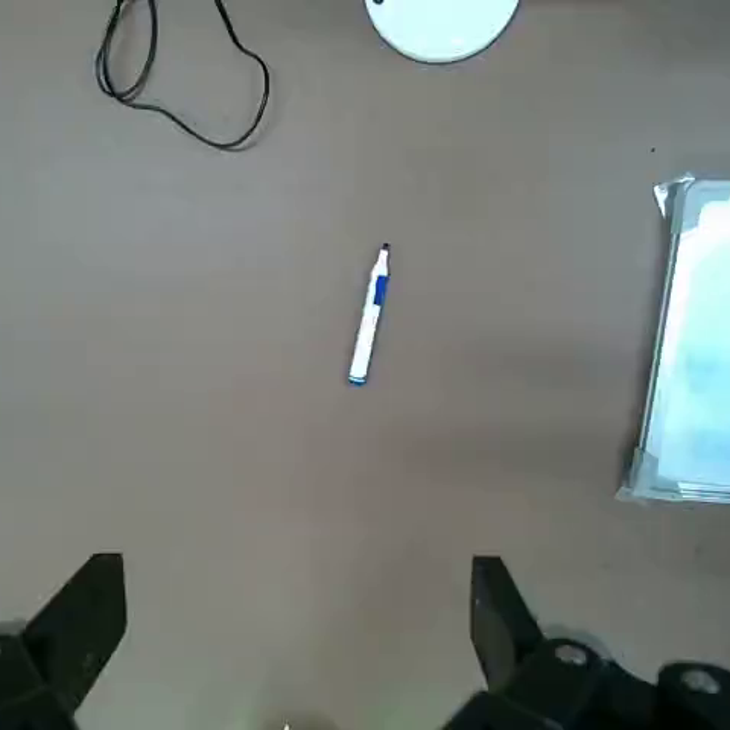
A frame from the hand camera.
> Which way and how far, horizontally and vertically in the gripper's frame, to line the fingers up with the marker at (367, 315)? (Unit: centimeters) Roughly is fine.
Right 3 centimeters / up 5 centimeters.
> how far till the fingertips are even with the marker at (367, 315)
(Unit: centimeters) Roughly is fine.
41 centimeters.
